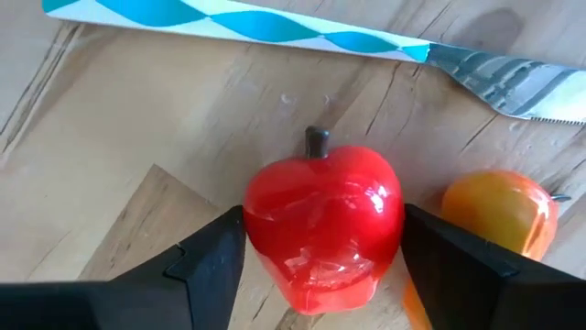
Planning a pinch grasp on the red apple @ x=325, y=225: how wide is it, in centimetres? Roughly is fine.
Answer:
Looks like 5 centimetres.
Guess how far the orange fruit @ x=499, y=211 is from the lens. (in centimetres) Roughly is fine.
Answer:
Roughly 8 centimetres from the viewpoint.
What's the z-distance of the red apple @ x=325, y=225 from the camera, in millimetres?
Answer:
The red apple @ x=325, y=225 sits about 85 millimetres away.
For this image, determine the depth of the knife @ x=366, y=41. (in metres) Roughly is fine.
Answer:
The camera is 0.09 metres from the knife @ x=366, y=41.
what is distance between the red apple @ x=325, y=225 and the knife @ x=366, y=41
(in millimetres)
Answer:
Somewhere around 55 millimetres.
